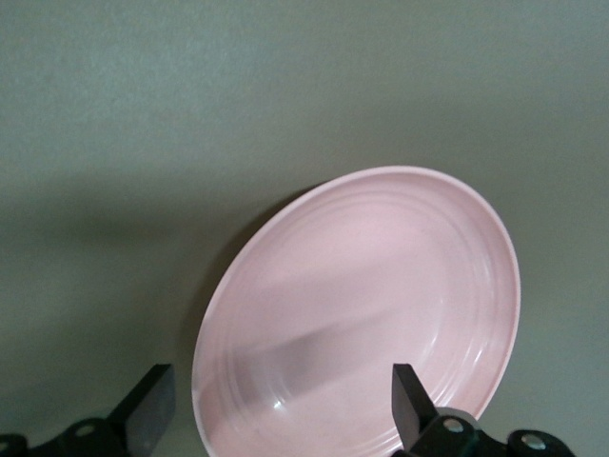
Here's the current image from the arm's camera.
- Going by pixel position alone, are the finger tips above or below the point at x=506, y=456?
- Above
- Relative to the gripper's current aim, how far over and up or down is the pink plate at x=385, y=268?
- Right: 5.5 centimeters, then up: 3.7 centimeters
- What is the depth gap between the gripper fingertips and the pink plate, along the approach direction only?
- About 5.1 centimeters
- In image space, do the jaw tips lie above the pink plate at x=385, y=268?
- No
